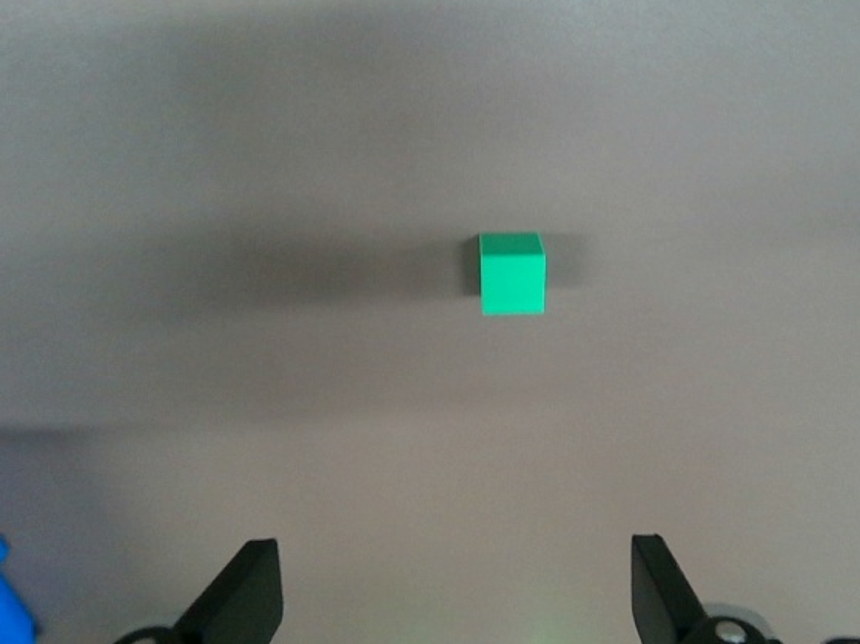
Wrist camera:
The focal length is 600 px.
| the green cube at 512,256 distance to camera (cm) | 31.9 |
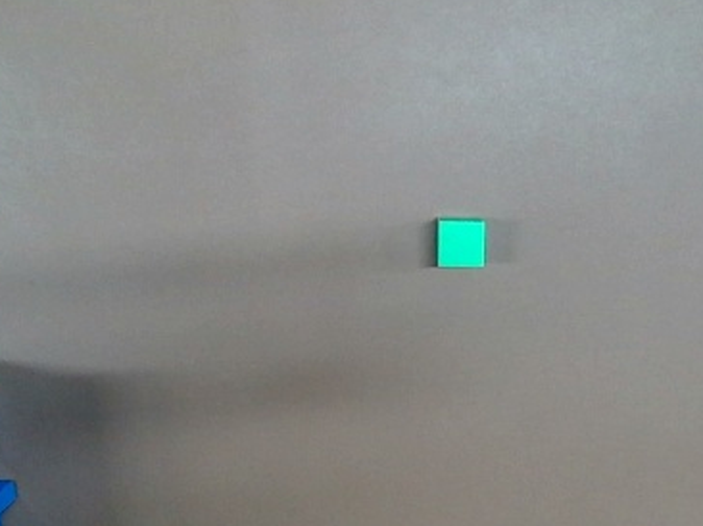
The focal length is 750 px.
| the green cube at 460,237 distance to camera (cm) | 55.9 |
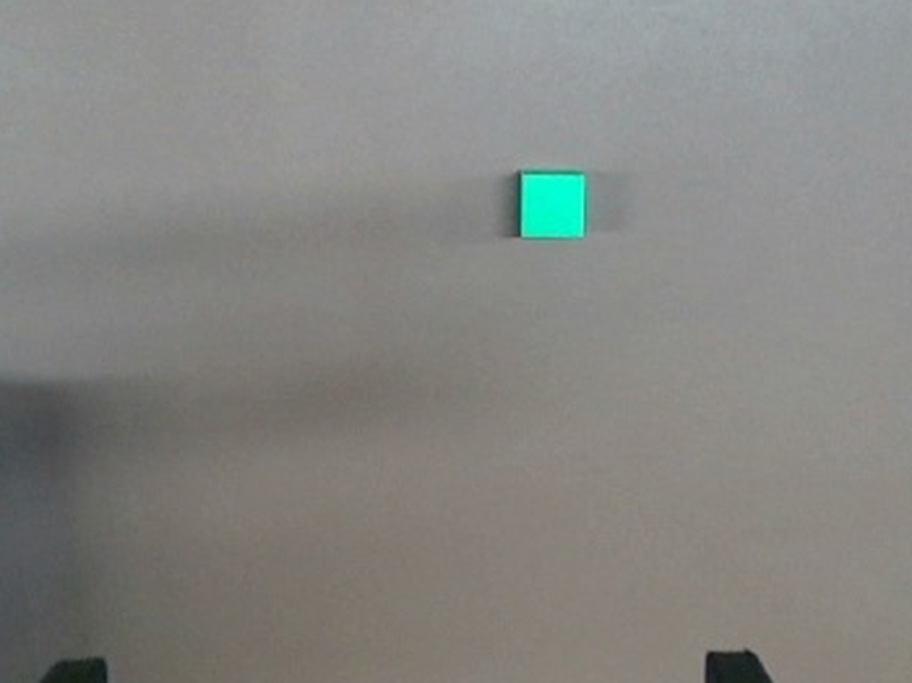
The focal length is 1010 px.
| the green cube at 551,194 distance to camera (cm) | 55.9 |
